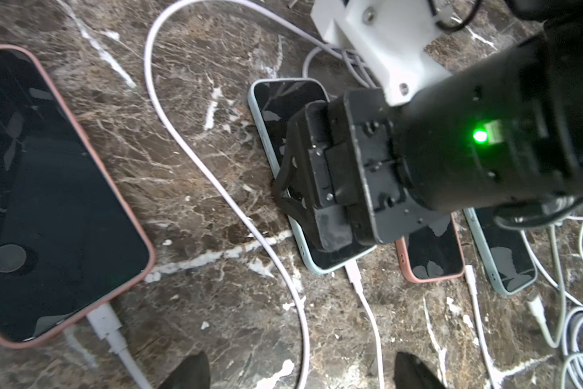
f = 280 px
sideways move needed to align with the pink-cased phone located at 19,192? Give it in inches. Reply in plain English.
In the left-right direction, the pink-cased phone located at 19,192 is displaced from the claw by 5.8 inches to the left.
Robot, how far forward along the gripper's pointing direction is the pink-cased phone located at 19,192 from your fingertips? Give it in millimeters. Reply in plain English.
The gripper's remaining advance to be level with the pink-cased phone located at 19,192 is 71 millimeters.
